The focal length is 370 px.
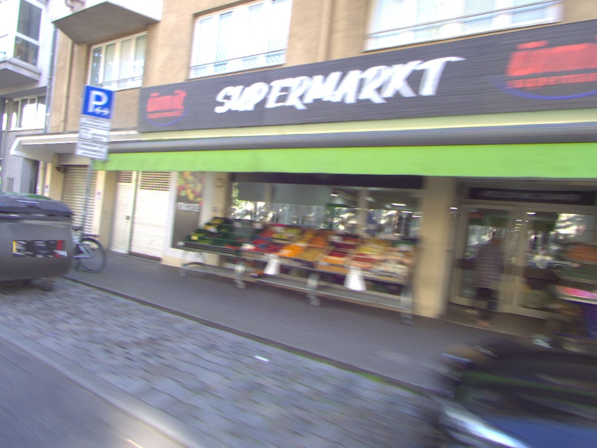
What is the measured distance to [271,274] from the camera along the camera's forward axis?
673 cm

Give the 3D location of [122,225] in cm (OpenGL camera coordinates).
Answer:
(-553, -5, -1135)

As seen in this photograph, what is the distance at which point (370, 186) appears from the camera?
7239 millimetres

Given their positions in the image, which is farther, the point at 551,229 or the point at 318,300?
the point at 551,229

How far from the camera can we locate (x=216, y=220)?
29.1 ft

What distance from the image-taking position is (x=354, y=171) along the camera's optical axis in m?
4.79

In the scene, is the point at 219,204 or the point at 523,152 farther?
the point at 219,204

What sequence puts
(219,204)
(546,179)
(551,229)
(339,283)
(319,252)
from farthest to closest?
(551,229) → (219,204) → (339,283) → (319,252) → (546,179)

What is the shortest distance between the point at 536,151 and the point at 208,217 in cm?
709

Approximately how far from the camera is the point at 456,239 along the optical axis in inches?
315

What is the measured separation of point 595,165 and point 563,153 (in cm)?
28

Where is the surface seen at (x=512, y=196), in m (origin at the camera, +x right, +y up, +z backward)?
(4.31, 0.54, -7.61)

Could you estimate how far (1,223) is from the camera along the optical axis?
503 cm

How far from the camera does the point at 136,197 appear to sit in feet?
36.6

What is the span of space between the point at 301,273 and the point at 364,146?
12.4 feet

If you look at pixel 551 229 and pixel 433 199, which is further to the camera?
pixel 551 229

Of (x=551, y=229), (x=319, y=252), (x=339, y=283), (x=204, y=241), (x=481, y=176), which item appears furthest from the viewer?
(x=551, y=229)

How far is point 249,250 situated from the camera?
7.31 m

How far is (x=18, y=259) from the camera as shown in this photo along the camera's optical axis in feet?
17.3

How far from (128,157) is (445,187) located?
19.6 feet

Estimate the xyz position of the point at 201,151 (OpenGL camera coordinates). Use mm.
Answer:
(-1624, 1164, -6143)

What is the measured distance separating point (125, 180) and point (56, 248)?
22.0 ft

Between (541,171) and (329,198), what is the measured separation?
10.2 metres
